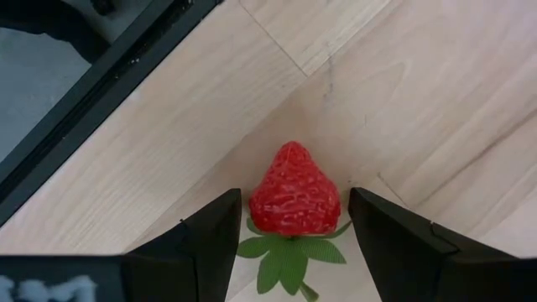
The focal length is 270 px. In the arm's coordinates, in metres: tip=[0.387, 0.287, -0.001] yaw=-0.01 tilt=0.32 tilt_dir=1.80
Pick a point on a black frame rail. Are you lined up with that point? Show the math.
Black frame rail: pixel (101, 84)
Going straight down, the gripper lands at: (295, 198)
Error right in the picture ≈ -0.078 m
Error up in the picture ≈ 0.046 m
Picture right, in the arm's axes = (cos(yaw), sin(yaw)) = (cos(-0.01), sin(-0.01)) = (1.000, -0.010)
Picture up, in the arm's axes = (-sin(yaw), cos(yaw)) = (0.010, 1.000)
Move = error right * picture right + error up * picture up = -0.078 * (1.000, -0.010) + 0.046 * (0.010, 1.000) = (-0.078, 0.047) m
New position = tip + move = (0.387, 0.287) + (-0.078, 0.047) = (0.309, 0.334) m
Length of the move = sqrt((-0.078)^2 + 0.047^2) = 0.091 m
Lined up (within 0.02 m)? 0.091 >= 0.02, so no
